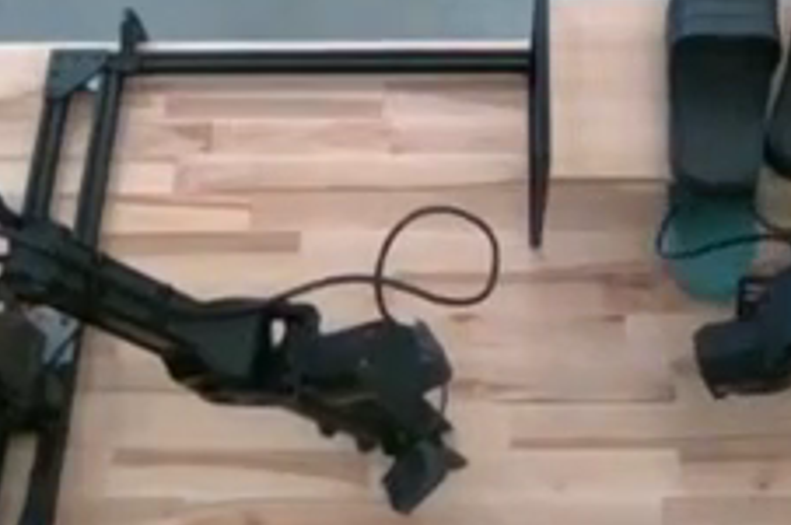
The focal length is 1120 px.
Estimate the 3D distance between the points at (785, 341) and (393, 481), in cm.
33.0
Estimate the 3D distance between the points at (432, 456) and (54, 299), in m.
0.328
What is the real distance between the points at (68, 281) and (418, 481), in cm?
32.1
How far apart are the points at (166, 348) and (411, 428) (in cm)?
23.1
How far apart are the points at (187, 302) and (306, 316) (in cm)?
9.9
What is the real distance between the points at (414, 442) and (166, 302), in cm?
23.9
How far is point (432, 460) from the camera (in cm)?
89.2
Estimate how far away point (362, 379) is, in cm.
82.6
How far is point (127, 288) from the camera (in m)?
0.759
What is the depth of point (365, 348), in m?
0.832
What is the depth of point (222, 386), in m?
0.833
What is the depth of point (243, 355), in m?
0.836
